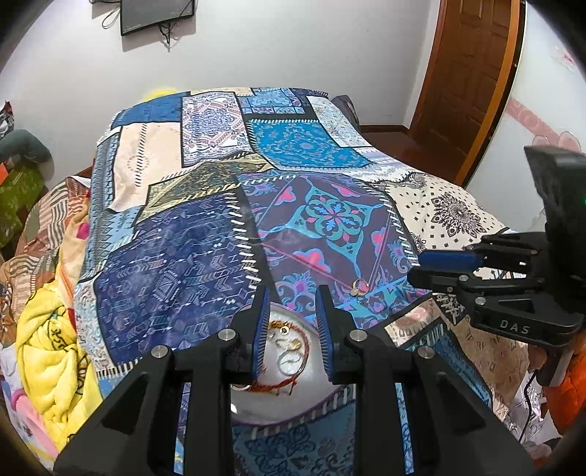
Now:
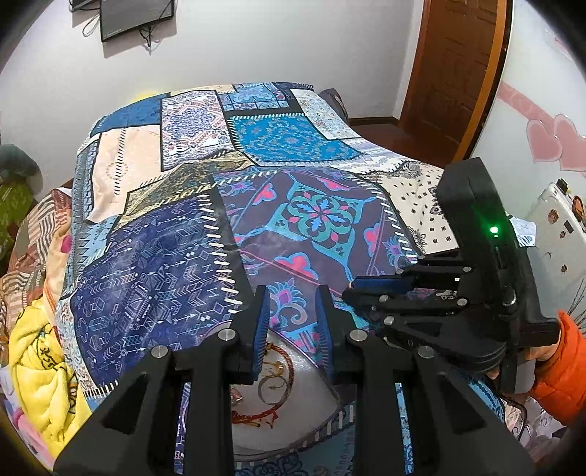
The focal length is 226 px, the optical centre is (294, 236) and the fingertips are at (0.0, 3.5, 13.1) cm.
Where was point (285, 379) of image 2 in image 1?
[302, 354]
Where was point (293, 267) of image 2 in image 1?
[309, 261]
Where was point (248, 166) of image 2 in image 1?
[269, 169]
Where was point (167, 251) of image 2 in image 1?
[196, 241]
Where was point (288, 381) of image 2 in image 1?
[304, 355]
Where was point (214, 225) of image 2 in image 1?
[240, 220]
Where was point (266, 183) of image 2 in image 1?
[286, 186]
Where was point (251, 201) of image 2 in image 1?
[273, 201]
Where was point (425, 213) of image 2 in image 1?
[426, 221]
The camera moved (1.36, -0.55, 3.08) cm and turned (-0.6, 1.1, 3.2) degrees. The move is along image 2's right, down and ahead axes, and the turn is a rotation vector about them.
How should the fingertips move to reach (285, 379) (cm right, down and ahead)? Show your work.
Same point in image 1: (302, 354)
Lens distortion: too large to triangulate
Depth ≈ 12.5 cm
Right of the camera ≈ -0.5 cm
Down from the camera ≈ 9.4 cm
Offset = (right, down, depth) - fingertips = (-0.5, 9.4, 12.5) - (0.0, 3.5, 13.1) = (-0.5, 5.9, -0.6) cm
Between the fingers? no
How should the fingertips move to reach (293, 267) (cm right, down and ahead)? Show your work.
Same point in image 1: (309, 261)
Lens distortion: small
Corrected for the turn = (309, 261) rotated by (0.6, -1.1, -3.2) degrees = (306, 258)
Disparity in x = 306 - 293 = 13 px
Pixels from centre = 306 - 294 = 12 px
Depth = (focal length · move right - pixels from centre · move ahead) / disparity = (226 · 1.36 - 12 · 3.08) / 13 = (307.36 - 36.96) / 13 = 270.4 / 13 = 20.8 cm
Right of the camera = (x - centre x) · depth / focal length = (293 - 294) · 20.8 / 226 = -0.1 cm
Down from the camera = (y - centre y) · depth / focal length = (267 - 236) · 20.8 / 226 = 2.9 cm
Offset = (right, down, depth) - fingertips = (-0.1, 2.9, 20.8) - (0.0, 3.5, 13.1) = (-0.1, -0.6, 7.7) cm
Between the fingers? no
